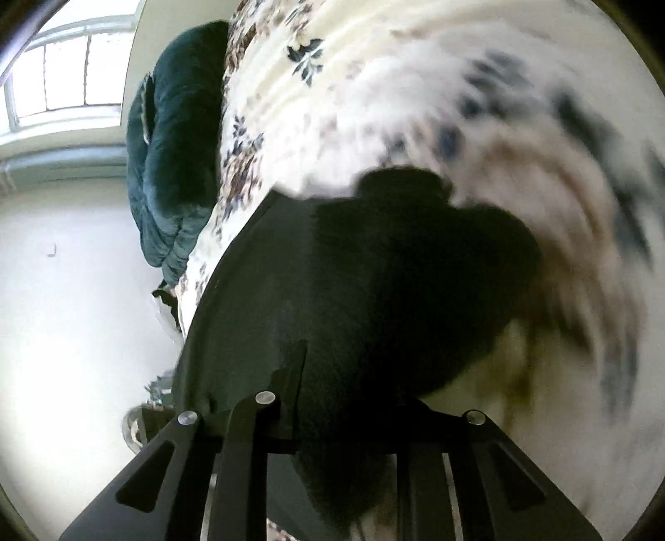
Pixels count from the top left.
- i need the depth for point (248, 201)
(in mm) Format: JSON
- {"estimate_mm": 320}
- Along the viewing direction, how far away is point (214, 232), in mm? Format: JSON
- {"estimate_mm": 452}
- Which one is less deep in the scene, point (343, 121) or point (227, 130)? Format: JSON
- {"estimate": "point (343, 121)"}
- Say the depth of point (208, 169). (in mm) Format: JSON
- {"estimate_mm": 445}
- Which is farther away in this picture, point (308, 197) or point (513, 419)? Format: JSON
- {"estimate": "point (308, 197)"}
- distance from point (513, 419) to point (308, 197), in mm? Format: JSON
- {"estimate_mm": 231}
